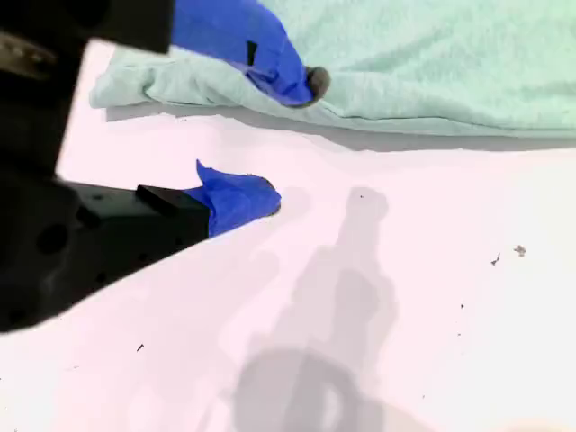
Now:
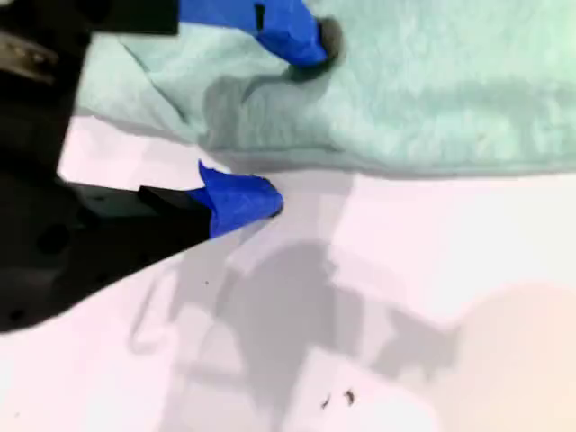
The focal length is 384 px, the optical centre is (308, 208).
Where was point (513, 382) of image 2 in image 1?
out of view
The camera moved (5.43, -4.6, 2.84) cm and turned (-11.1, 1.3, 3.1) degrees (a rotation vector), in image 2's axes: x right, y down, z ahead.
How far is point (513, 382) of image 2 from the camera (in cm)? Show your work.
In image 1: out of view, so can't triangulate
Depth by eye ≈ 9.0 cm
